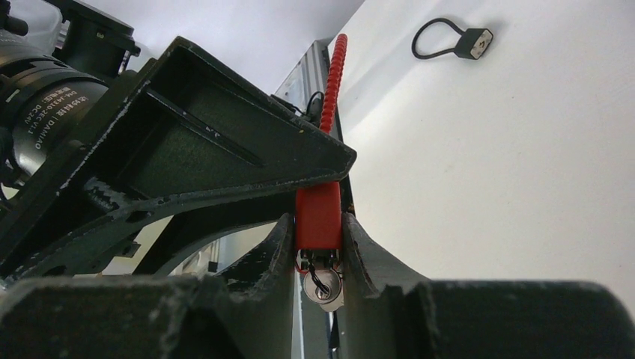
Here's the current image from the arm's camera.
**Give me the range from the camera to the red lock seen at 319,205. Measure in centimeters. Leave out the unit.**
12.9

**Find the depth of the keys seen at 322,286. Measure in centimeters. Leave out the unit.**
12.7

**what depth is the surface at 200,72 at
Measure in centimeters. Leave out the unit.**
12.6

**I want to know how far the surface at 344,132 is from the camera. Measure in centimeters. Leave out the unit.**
57.8

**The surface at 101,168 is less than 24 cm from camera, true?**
yep

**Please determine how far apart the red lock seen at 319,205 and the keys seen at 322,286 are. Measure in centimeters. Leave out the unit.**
3.2

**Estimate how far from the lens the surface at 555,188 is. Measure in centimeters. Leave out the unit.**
27.6

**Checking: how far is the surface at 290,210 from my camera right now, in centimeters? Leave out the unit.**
18.4

